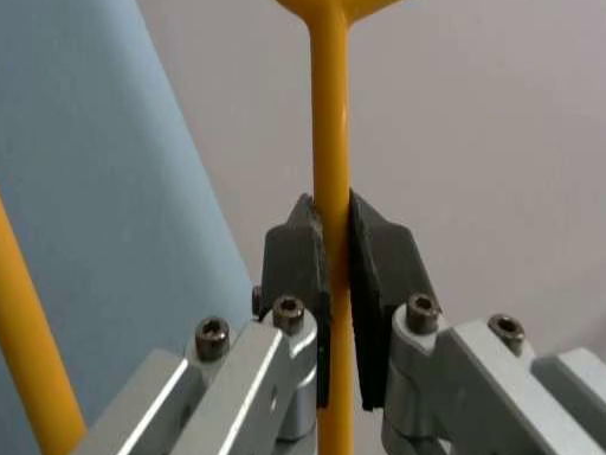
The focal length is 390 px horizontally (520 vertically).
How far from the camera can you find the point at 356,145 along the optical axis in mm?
630

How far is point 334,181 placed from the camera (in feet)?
0.399

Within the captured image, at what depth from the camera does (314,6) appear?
11.8 centimetres

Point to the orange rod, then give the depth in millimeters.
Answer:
(328, 152), 121 millimeters

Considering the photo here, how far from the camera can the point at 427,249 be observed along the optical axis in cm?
65.2

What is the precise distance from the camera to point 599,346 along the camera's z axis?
70.4 centimetres

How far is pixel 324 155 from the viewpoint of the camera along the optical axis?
0.122 m

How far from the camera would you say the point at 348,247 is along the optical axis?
0.124 m
